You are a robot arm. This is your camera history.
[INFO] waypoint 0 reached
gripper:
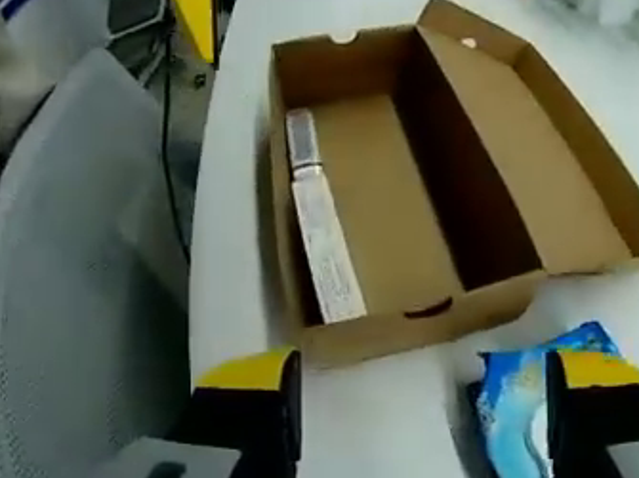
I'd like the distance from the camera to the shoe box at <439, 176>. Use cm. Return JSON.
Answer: {"result_cm": 36.1}
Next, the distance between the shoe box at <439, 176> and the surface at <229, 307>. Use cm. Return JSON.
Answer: {"result_cm": 22.3}
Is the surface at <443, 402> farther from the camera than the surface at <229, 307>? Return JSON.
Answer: {"result": false}
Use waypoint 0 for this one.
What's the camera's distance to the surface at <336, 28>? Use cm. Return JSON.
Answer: {"result_cm": 53.4}
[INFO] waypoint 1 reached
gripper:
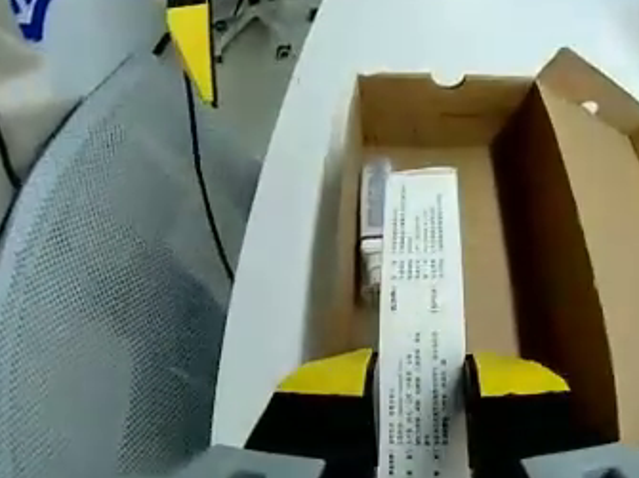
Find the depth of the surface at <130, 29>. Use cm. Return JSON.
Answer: {"result_cm": 167.4}
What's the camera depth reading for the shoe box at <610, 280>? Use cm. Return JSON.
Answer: {"result_cm": 19.9}
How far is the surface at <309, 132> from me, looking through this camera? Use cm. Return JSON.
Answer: {"result_cm": 40.6}
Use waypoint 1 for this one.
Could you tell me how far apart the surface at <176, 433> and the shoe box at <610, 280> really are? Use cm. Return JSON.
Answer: {"result_cm": 33.8}
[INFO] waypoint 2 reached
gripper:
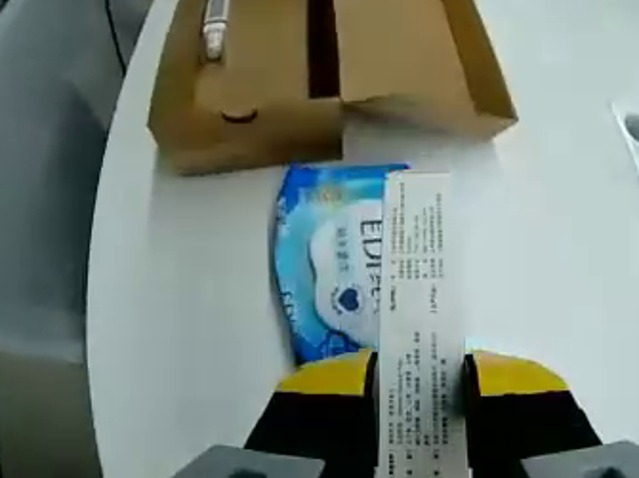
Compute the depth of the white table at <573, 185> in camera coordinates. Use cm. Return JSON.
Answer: {"result_cm": 32.8}
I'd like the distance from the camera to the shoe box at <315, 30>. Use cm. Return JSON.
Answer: {"result_cm": 40.4}
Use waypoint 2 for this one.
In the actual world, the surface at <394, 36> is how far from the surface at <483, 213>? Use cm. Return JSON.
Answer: {"result_cm": 18.1}
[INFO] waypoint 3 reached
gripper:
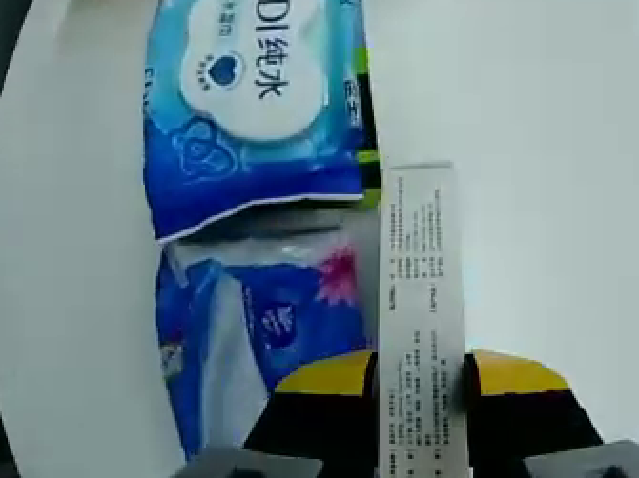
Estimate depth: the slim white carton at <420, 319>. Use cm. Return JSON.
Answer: {"result_cm": 12.2}
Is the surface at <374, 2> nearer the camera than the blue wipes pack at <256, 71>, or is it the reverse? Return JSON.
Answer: {"result": "blue wipes pack at <256, 71>"}
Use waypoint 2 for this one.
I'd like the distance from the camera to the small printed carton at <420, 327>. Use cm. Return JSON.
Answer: {"result_cm": 12.2}
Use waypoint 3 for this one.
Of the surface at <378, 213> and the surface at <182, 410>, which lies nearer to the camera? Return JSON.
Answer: {"result": "surface at <182, 410>"}
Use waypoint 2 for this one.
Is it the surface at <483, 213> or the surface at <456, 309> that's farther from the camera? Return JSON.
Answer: {"result": "surface at <483, 213>"}
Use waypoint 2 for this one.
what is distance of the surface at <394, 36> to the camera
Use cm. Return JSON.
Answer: {"result_cm": 32.6}
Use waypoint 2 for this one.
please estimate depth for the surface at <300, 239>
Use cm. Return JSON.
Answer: {"result_cm": 29.5}
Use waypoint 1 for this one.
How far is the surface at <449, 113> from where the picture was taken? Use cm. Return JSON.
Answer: {"result_cm": 32.7}
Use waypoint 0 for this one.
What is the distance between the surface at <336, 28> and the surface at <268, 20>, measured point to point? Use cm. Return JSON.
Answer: {"result_cm": 12.4}
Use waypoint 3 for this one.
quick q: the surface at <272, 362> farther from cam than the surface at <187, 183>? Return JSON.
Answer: {"result": false}
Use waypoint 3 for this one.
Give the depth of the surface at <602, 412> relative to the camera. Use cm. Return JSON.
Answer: {"result_cm": 17.5}
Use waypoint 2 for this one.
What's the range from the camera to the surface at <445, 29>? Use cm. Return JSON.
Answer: {"result_cm": 37.4}
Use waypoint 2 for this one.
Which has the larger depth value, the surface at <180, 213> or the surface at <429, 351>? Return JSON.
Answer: {"result": "surface at <180, 213>"}
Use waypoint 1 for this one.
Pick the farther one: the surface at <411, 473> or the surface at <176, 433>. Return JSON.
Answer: {"result": "surface at <176, 433>"}
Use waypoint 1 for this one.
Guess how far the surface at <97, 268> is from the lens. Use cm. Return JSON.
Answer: {"result_cm": 27.0}
